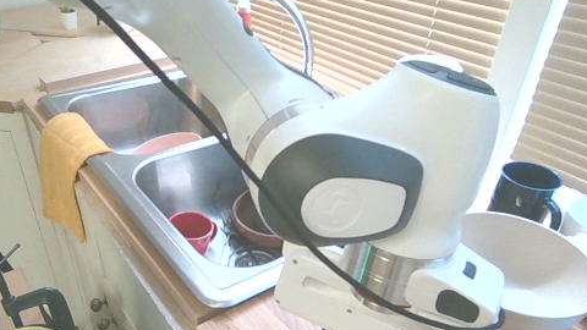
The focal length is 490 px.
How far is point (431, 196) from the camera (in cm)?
33.4
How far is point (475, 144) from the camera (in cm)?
32.0
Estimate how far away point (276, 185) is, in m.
0.312
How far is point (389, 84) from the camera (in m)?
0.322
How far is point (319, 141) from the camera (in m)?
0.304
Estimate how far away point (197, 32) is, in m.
0.359
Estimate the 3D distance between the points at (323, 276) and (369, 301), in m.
0.050
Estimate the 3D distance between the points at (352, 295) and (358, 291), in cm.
2.0
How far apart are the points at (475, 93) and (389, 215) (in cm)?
9.3
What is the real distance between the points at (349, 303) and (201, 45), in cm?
25.5
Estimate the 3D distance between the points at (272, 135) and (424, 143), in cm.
10.0
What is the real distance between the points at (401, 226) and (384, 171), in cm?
4.9
